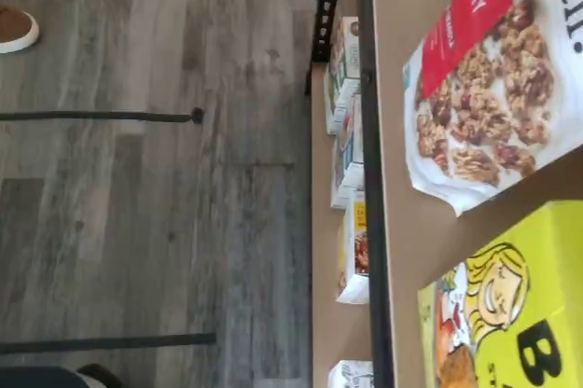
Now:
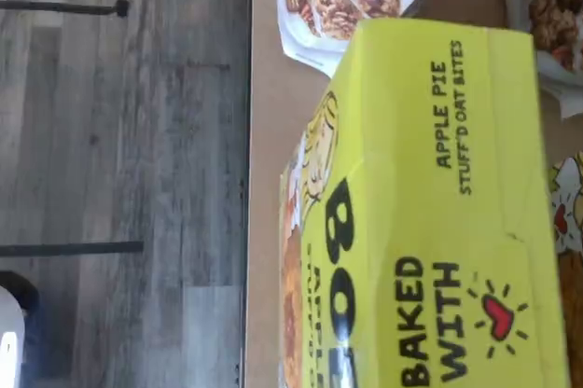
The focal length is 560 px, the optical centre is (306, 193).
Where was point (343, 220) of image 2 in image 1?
[547, 352]
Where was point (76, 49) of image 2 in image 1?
[157, 154]
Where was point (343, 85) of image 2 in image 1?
[532, 246]
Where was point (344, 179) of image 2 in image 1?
[544, 320]
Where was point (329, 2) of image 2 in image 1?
[466, 154]
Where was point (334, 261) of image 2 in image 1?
[536, 384]
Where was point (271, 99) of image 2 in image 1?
[404, 225]
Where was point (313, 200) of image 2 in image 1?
[494, 328]
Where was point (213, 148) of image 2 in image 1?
[280, 242]
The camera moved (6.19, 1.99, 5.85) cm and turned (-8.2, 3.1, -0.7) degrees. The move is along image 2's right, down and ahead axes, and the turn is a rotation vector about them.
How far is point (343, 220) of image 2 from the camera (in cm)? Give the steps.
Same point in image 1: (547, 352)
Lens distortion: small
Without the rotation = (547, 352) rotated by (8.2, -3.1, 0.7) degrees = (504, 268)
Disparity in x = 504 - 343 = 161 px
Pixels from centre = 504 - 306 = 198 px
Depth = (focal length × move right - pixels from centre × move ahead) / disparity = (560 × 6.19 - 198 × 5.85) / 161 = (3466.4 - 1158.3) / 161 = 2308.1 / 161 = 14.3 cm
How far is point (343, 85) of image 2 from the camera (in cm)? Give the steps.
Same point in image 1: (532, 246)
Lens distortion: small
Without the rotation = (532, 246) rotated by (8.2, -3.1, 0.7) degrees = (497, 168)
Disparity in x = 497 - 343 = 154 px
Pixels from centre = 497 - 306 = 191 px
Depth = (focal length × move right - pixels from centre × move ahead) / disparity = (560 × 6.19 - 191 × 5.85) / 154 = (3466.4 - 1117.35) / 154 = 2349.05 / 154 = 15.3 cm
